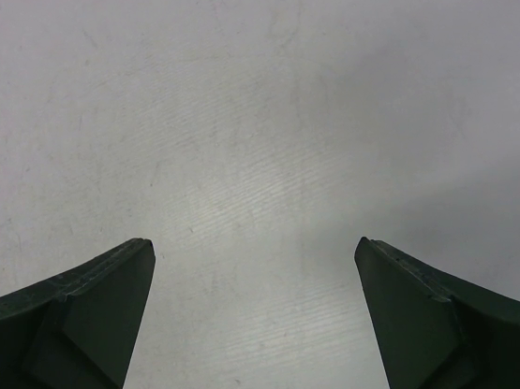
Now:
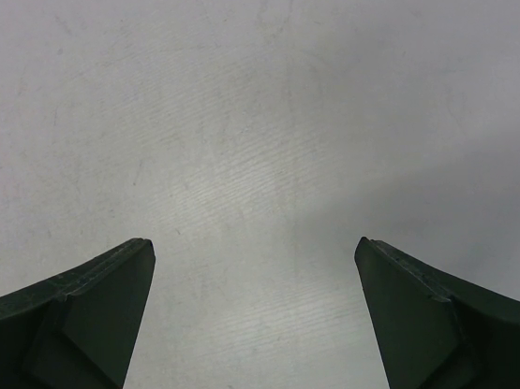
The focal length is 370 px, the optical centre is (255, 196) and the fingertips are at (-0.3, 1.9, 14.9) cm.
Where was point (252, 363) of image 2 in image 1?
[259, 358]
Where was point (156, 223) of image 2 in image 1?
[170, 222]
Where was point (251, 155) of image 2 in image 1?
[261, 158]
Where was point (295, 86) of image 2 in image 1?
[303, 93]
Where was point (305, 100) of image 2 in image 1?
[312, 106]
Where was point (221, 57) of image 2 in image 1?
[234, 66]
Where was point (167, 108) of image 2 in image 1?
[182, 113]
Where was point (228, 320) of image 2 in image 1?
[237, 315]
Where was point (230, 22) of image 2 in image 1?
[243, 34]
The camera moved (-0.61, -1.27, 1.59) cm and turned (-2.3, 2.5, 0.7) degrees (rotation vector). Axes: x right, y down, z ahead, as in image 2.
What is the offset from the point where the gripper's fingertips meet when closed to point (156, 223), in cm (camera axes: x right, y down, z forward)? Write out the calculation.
Same point in image 1: (170, 222)
Lens distortion: small
Without the rotation = (170, 222) rotated by (2.3, -2.5, -0.7) degrees = (153, 208)
Parallax in y = 208 − 223 = -15 px
Pixels from centre = 208 − 196 = 12 px
Depth = (focal length × move down − pixels from centre × move ahead) / parallax = (370 × (-1.27) − 12 × 1.59) / (-15) = (-469.9 − 19.08) / (-15) = -488.98 / (-15) = 32.6 cm
Right of the camera = (x − centre x) × depth / focal length = (156 − 255) × 32.6 / 370 = -8.7 cm
Down from the camera = (y − centre y) × depth / focal length = (223 − 196) × 32.6 / 370 = 2.4 cm
From the fingertips = (right, down, depth) − fingertips = (-8.7, 2.4, 32.6) − (-0.3, 1.9, 14.9) = (-8.4, 0.5, 17.7) cm
Between the fingers? no
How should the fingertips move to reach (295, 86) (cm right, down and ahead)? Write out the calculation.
Same point in image 1: (303, 93)
Lens distortion: small
Without the rotation = (303, 93) rotated by (2.3, -2.5, -0.7) degrees = (286, 77)
Parallax in x = 286 − 295 = -9 px, too small to triangulate
Depth ≈ 29.0 cm
Right of the camera = (x − centre x) × depth / focal length = (295 − 255) × 29.0 / 370 = 3.1 cm
Down from the camera = (y − centre y) × depth / focal length = (86 − 196) × 29.0 / 370 = -8.6 cm
From the fingertips = (right, down, depth) − fingertips = (3.1, -8.6, 29.0) − (-0.3, 1.9, 14.9) = (3.4, -10.5, 14.1) cm
Between the fingers? no
